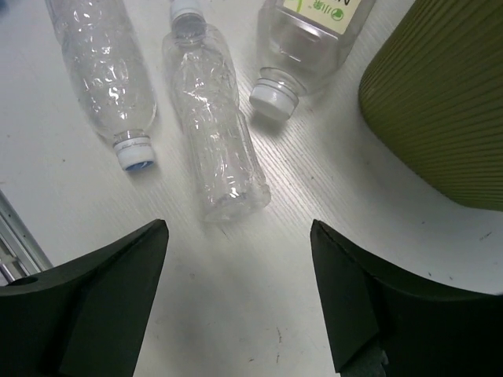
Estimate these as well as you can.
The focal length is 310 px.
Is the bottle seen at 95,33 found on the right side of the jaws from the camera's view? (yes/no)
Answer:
No
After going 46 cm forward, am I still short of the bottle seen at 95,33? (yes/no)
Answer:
No
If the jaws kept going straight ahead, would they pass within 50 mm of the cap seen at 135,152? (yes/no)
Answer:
No
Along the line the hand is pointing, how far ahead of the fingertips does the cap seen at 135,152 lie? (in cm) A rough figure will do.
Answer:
11
